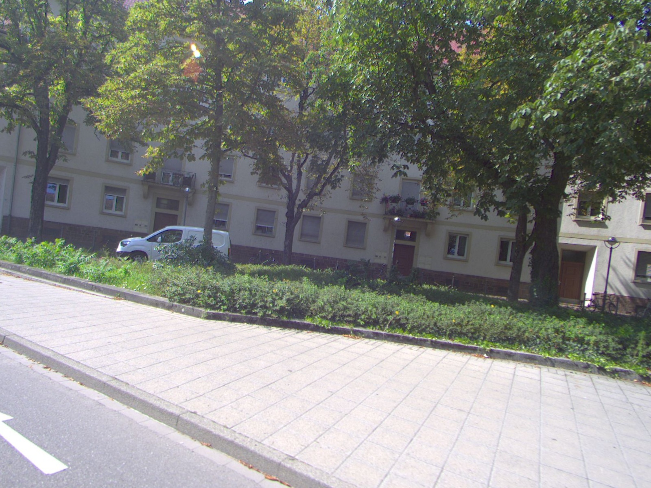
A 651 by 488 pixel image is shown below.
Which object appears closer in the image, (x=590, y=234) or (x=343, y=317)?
(x=343, y=317)

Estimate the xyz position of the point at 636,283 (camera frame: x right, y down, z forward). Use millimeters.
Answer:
(16704, 2079, 22661)

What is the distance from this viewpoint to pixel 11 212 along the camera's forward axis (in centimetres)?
2088

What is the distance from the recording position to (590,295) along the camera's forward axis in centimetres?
2345

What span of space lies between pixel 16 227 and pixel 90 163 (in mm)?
5161

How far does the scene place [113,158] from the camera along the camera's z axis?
76.8ft

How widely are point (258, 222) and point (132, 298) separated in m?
18.9

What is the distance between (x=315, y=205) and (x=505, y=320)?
20008 millimetres

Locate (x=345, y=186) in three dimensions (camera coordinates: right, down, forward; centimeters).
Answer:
(126, -358, 2631)

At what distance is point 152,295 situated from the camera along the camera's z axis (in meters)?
7.53

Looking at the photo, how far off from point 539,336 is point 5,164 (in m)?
25.6

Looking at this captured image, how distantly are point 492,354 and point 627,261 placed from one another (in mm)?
21661

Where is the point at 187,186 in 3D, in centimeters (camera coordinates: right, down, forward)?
(-865, -346, 2479)

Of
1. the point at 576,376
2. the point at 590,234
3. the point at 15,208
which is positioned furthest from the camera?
the point at 590,234

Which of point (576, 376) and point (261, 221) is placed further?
point (261, 221)

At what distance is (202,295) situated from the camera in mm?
6757

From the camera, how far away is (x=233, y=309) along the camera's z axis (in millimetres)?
6597

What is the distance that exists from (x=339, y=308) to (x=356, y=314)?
30 centimetres

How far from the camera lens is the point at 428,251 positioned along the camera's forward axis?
85.0 feet

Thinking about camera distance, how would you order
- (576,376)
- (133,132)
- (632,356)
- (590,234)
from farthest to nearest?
(590,234) → (133,132) → (632,356) → (576,376)

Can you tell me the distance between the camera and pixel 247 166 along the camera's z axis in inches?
1012

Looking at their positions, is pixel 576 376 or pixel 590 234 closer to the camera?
pixel 576 376

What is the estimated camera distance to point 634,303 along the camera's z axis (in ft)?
74.2
